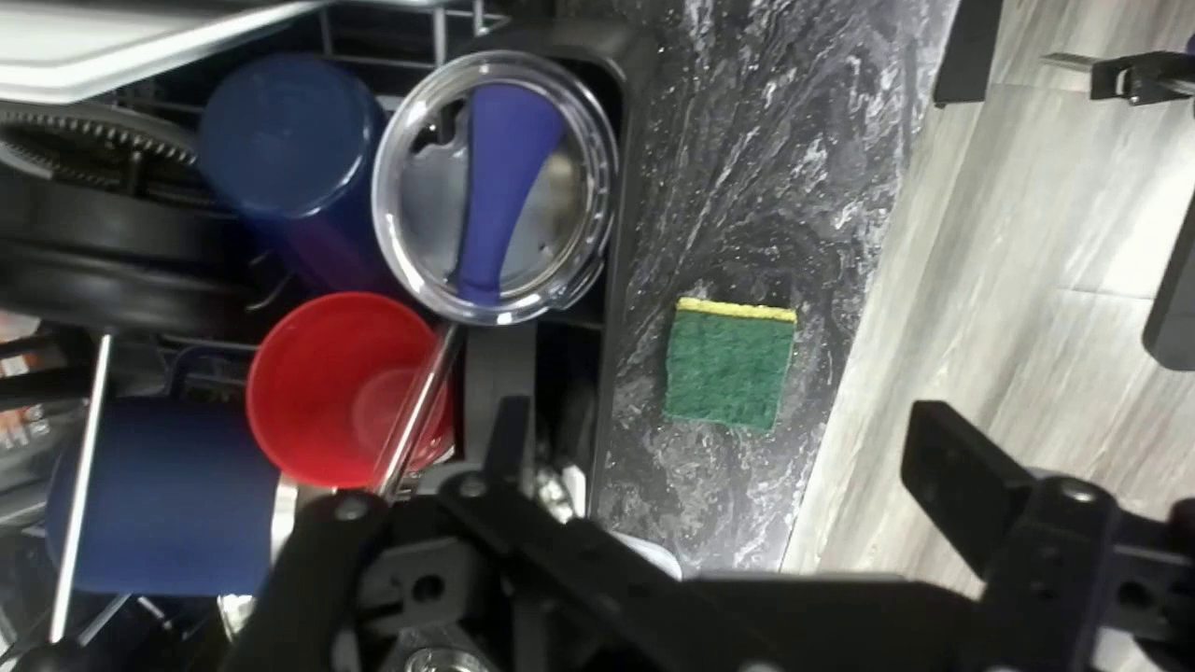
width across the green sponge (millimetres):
73
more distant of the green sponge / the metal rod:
green sponge
